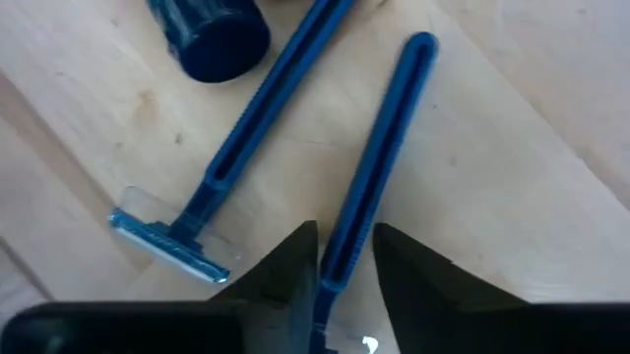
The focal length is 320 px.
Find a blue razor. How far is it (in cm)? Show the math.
Location: (369, 168)
Endpoints: (350, 185), (381, 197)
Span in pixels = √((381 - 350)² + (197 - 185)²) = 33 px
Physical span ≈ 1.0 cm
Distance = focal length × physical span / span in pixels = 320 × 1.0 / 33 = 9.7 cm
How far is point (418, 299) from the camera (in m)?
0.071
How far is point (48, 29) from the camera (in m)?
0.107
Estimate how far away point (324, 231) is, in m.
0.103
